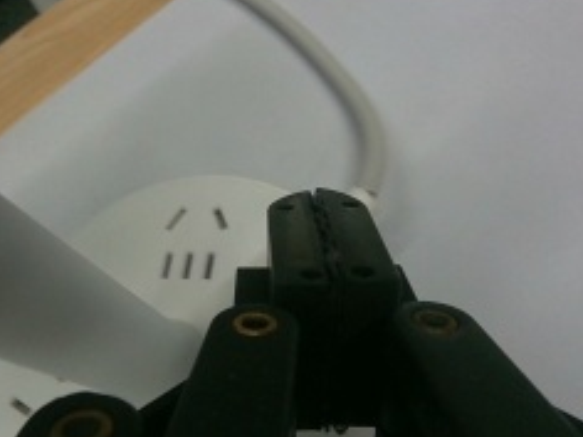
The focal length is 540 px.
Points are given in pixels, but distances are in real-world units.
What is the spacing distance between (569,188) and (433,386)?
0.119m

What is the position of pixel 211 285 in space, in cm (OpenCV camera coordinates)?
(-2.1, 1.8, 14.1)

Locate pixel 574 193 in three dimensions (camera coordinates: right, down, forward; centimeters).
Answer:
(8.1, -0.7, 15.8)

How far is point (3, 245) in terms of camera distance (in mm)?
73

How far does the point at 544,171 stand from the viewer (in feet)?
0.537

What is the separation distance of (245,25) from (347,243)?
0.532ft

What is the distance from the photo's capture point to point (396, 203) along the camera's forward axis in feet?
0.561

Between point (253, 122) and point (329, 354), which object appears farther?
point (253, 122)

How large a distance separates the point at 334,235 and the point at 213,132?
123 millimetres

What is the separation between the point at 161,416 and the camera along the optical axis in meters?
0.065

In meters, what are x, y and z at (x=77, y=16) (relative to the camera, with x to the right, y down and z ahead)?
(-0.119, -0.113, 0.292)

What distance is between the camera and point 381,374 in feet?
0.265

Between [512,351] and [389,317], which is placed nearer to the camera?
[389,317]

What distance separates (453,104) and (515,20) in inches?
1.58

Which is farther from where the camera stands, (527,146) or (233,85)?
(233,85)

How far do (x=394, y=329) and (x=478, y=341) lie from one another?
0.011 meters

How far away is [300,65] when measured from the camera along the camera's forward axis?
207 mm

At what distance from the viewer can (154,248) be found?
5.93 inches

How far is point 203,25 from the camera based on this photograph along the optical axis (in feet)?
0.761

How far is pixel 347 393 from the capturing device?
8.2 cm

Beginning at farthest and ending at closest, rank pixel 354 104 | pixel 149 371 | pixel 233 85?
1. pixel 233 85
2. pixel 354 104
3. pixel 149 371

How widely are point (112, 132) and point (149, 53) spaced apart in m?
0.042

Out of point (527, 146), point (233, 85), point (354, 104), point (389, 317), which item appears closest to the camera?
point (389, 317)
